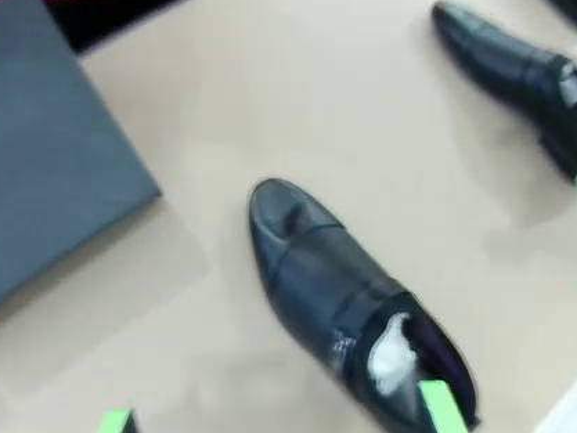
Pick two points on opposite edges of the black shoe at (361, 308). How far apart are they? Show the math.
True span ≈ 8.6 cm
Edges: (314, 356), (392, 279)
Span in pixels = √((392 - 314)² + (356 - 279)²) = 110 px
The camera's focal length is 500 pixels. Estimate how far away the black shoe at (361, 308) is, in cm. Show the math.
Depth = focal length × true span / span in pixels = 500 × 8.6 / 110 = 39.1 cm
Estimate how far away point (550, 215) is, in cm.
48.5
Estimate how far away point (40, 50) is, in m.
0.374
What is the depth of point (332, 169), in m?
0.477
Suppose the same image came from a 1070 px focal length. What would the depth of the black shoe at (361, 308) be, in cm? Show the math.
Depth = focal length × true span / span in pixels = 1070 × 8.6 / 110 = 83.7 cm
